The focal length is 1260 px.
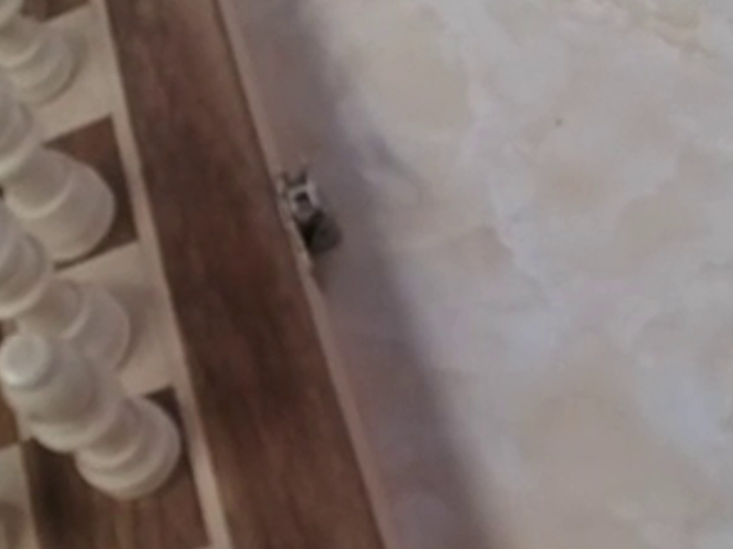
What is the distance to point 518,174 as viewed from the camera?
0.25m

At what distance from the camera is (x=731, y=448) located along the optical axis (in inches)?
8.38

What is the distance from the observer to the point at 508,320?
0.23 m

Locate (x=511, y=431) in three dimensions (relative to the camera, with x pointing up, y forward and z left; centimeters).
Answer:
(-2.8, 22.4, -2.6)

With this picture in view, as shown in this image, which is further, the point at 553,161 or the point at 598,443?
the point at 553,161

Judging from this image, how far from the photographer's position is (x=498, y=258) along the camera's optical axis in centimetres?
24.0

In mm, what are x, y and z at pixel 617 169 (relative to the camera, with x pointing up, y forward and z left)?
(21, 243, -49)

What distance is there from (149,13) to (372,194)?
0.195 feet

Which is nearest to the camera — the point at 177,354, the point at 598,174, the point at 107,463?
the point at 107,463

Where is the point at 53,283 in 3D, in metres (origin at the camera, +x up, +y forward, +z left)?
(-0.001, 0.201, 0.050)

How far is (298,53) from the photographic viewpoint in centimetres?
27.5

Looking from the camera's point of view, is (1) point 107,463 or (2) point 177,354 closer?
(1) point 107,463

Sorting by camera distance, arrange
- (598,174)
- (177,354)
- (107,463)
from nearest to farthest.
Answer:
1. (107,463)
2. (177,354)
3. (598,174)

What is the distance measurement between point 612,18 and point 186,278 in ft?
0.34

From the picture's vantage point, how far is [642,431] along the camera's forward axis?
218 millimetres

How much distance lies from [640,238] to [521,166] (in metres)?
0.03

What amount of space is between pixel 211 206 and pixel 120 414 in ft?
0.17

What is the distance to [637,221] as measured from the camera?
0.24 metres

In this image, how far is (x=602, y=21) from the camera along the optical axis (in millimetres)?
260

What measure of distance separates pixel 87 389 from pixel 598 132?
11.7cm

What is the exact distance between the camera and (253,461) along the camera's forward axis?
0.21 m

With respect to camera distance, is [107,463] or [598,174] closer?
[107,463]

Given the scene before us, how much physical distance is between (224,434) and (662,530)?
0.251 ft
